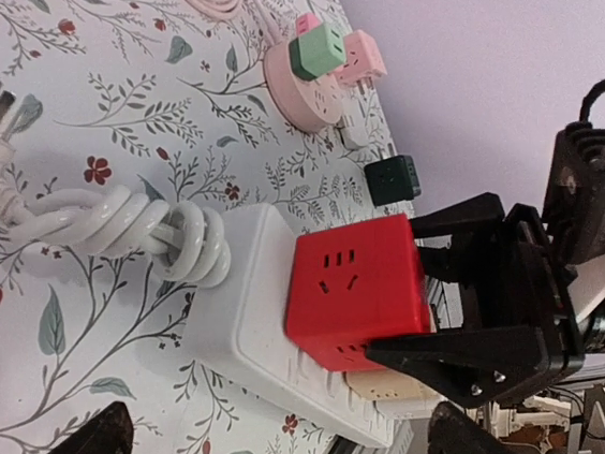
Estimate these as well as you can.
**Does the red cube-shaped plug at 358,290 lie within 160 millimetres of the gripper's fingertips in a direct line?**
yes

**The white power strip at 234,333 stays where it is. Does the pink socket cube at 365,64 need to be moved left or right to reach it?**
left

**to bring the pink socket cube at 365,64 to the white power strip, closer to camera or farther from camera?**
closer

